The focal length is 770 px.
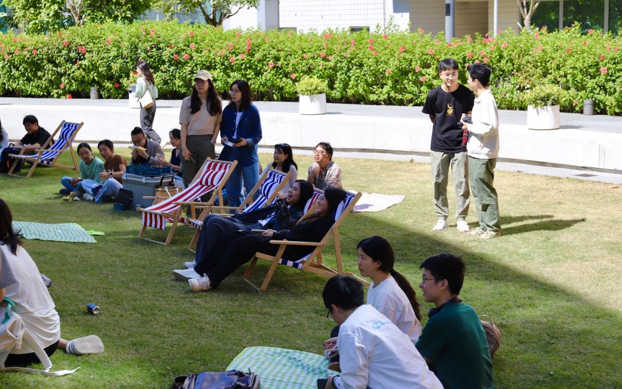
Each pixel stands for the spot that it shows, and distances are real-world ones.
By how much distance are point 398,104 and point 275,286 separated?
36.0ft

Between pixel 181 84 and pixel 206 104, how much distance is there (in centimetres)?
991

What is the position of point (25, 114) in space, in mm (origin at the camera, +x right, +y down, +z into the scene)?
(-5991, -1680, 16172)

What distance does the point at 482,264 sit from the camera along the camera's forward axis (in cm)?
720

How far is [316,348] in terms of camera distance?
524 centimetres

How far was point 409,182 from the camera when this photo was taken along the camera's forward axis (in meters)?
11.4

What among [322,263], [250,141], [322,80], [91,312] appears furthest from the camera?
[322,80]

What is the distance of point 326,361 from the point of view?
4.85 m

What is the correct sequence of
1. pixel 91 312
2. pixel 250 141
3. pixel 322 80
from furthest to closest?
pixel 322 80
pixel 250 141
pixel 91 312

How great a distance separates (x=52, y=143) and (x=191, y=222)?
625cm

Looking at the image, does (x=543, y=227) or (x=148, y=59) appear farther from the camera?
(x=148, y=59)

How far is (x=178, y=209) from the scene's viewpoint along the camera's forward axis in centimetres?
810

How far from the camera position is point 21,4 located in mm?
23906

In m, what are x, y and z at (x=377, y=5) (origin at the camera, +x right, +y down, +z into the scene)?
(2.26, -6.43, 26.23)

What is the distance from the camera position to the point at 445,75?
26.3 ft

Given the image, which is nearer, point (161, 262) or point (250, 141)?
point (161, 262)

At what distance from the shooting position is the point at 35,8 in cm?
2394

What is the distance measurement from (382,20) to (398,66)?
10.5 metres

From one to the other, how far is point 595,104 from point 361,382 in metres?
12.4

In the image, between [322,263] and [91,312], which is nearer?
[91,312]

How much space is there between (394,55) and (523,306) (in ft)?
35.8

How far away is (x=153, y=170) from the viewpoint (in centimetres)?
984

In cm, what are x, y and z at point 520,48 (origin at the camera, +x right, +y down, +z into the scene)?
(410, -286, 1505)
